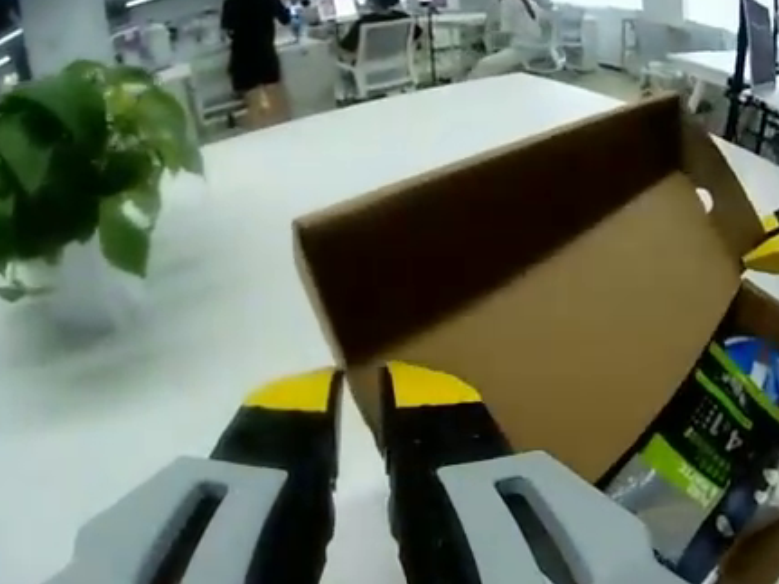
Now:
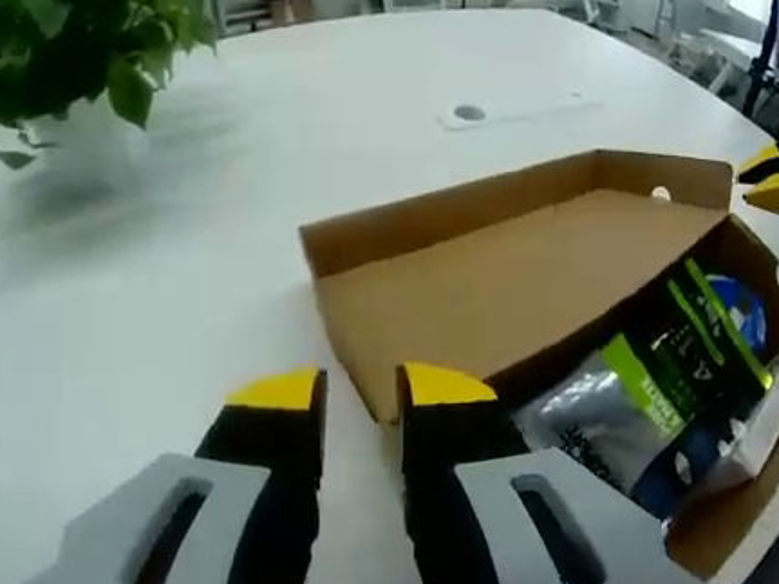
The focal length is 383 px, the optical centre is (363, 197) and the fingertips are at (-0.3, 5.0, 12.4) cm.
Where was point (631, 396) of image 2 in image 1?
[671, 483]
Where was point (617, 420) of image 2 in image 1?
[660, 506]
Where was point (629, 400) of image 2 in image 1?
[670, 486]
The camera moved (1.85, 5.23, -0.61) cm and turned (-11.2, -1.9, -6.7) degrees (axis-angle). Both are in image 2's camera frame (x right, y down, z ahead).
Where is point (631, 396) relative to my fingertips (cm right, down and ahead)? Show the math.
In image 1: (671, 483)
Lens distortion: too large to triangulate
Depth ≈ 14.5 cm
Right of the camera ≈ 14.3 cm
Down from the camera ≈ 10.6 cm
From the fingertips = (right, down, depth) - fingertips = (14.3, 10.6, 14.5) - (-0.3, 5.0, 12.4) = (14.6, 5.6, 2.1) cm
Between the fingers? no
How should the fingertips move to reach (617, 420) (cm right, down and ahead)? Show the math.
In image 1: (660, 506)
Lens distortion: too large to triangulate
Depth ≈ 14.0 cm
Right of the camera ≈ 13.2 cm
Down from the camera ≈ 11.5 cm
From the fingertips = (right, down, depth) - fingertips = (13.2, 11.5, 14.0) - (-0.3, 5.0, 12.4) = (13.5, 6.5, 1.6) cm
Between the fingers? no
